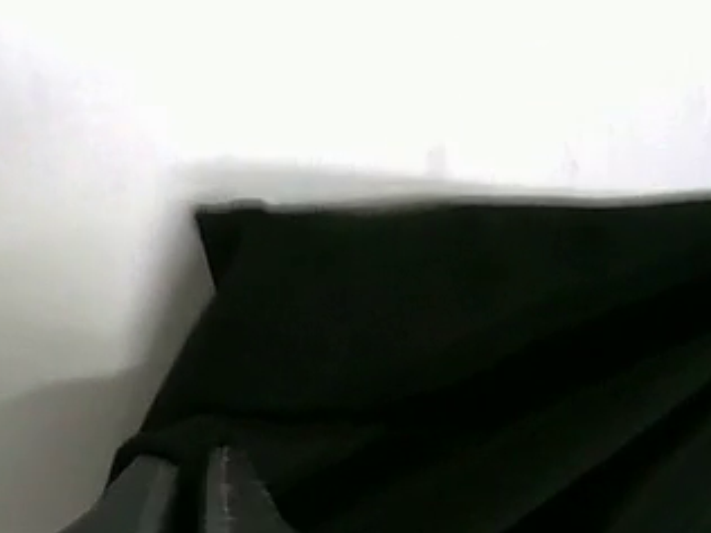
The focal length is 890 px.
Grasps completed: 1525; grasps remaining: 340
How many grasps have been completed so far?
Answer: 1525 grasps
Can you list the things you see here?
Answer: Dark fabric-like material, pale surface, gripper fingertips
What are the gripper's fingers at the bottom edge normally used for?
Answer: Grasping and holding objects
Compare the depth of the surface at (597, 86) and the surface at (16, 127); which is closer to the camera? Answer in a sentence.
Answer: That would be the surface at (16, 127).
From where this photo was taken, how far away is the point at pixel (581, 381)? Tell me briefly.
Answer: Roughly 22.9 centimetres from the viewpoint.
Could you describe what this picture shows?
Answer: A dark, fabric-like item with soft folds lies against a bright, pale surface, with what look like grey gripper tips at the lower left.
Find the real distance, not the image one, between the surface at (453, 345) and the point at pixel (581, 381). Answer in a sentence.
Answer: They're about 4.4 centimetres apart.
